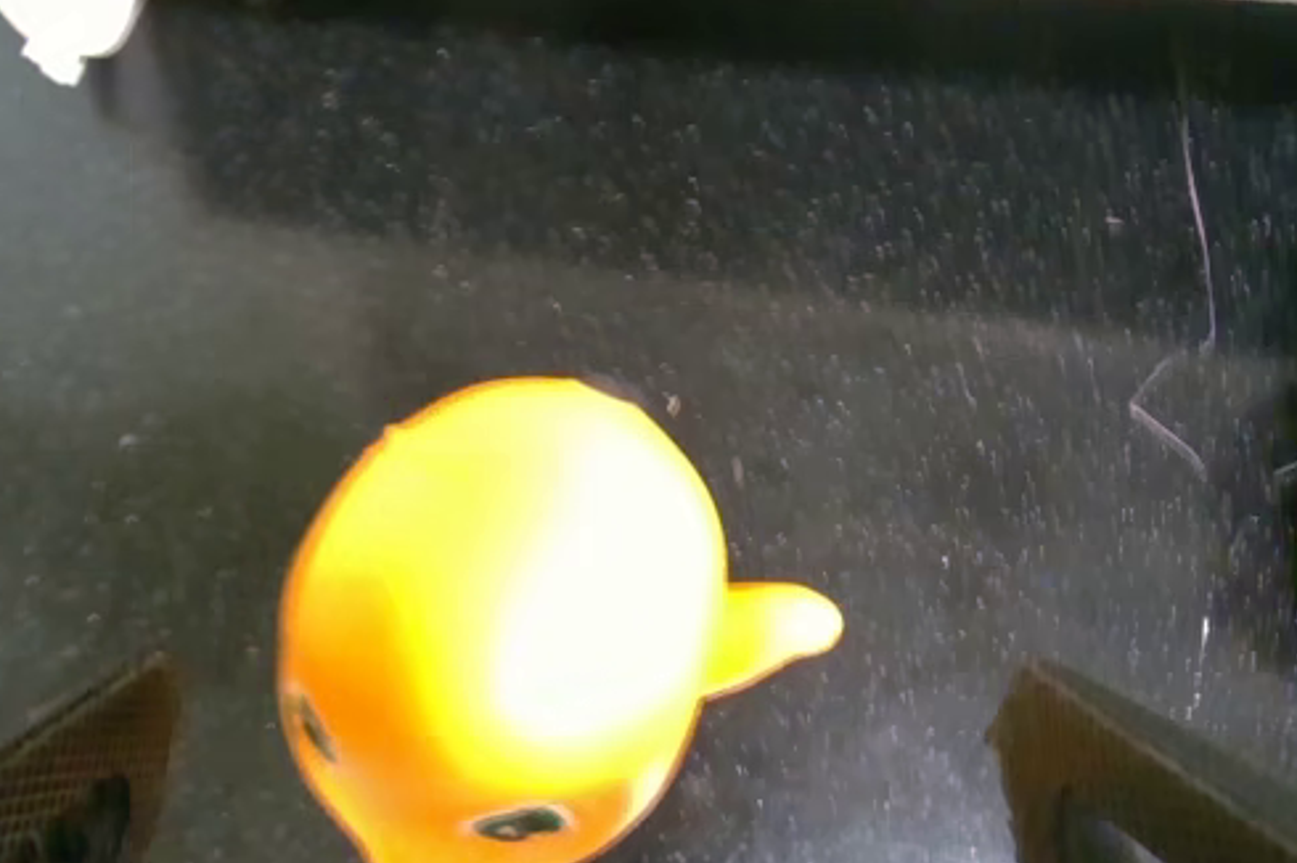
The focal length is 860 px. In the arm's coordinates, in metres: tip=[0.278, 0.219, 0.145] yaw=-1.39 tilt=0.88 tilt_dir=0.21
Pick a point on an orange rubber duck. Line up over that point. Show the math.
Orange rubber duck: pixel (506, 626)
Spot straight below the gripper: (538, 770)
Gap right in the picture ~ -0.003 m
Gap up in the picture ~ 0.015 m
Picture right, in the arm's axes = (cos(yaw), sin(yaw)) = (cos(-1.39), sin(-1.39)) = (0.180, -0.984)
Picture up, in the arm's axes = (-sin(yaw), cos(yaw)) = (0.984, 0.180)
Move = gap right * picture right + gap up * picture up = -0.003 * (0.180, -0.984) + 0.015 * (0.984, 0.180) = (0.014, 0.006) m
Target = tip + move = (0.278, 0.219) + (0.014, 0.006) = (0.292, 0.225) m
Length of the move = sqrt(0.014**2 + 0.006**2) = 0.015 m
Lined up already (within 0.02 m)? 0.015 < 0.02, so yes
